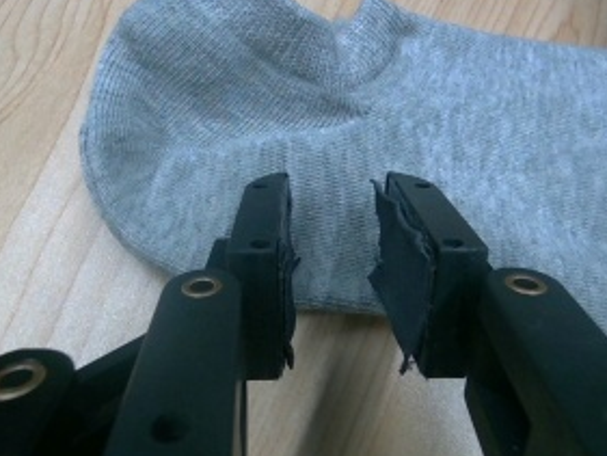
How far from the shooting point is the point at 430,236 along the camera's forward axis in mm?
74

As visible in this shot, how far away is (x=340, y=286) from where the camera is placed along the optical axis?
0.097 metres

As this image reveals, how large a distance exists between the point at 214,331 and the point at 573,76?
11.0cm

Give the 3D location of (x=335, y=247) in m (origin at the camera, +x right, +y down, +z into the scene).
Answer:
(0.007, 0.004, 0.099)

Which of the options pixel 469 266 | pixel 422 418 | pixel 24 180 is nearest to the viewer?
pixel 469 266

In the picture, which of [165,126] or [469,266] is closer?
[469,266]

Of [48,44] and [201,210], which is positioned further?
[48,44]

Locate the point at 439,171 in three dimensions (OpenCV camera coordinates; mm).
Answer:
(31, -13, 107)

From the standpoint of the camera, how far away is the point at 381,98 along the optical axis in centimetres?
11.5

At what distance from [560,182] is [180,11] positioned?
9.4 centimetres

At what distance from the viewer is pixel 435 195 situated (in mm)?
87

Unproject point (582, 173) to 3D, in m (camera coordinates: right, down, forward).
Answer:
(0.063, -0.012, 0.106)

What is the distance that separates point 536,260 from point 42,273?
11.4 cm

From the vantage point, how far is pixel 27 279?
114 mm

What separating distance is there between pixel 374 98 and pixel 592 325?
74 millimetres

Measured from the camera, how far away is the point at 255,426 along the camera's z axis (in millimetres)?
99

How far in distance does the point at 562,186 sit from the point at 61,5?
0.157 meters

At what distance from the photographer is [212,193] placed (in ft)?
0.347

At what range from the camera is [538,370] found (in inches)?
2.06

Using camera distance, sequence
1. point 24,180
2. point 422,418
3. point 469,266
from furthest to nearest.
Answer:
point 24,180, point 422,418, point 469,266

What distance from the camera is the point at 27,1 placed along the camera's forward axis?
152 millimetres

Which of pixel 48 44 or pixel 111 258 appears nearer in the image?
pixel 111 258

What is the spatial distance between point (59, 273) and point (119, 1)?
9.2 cm
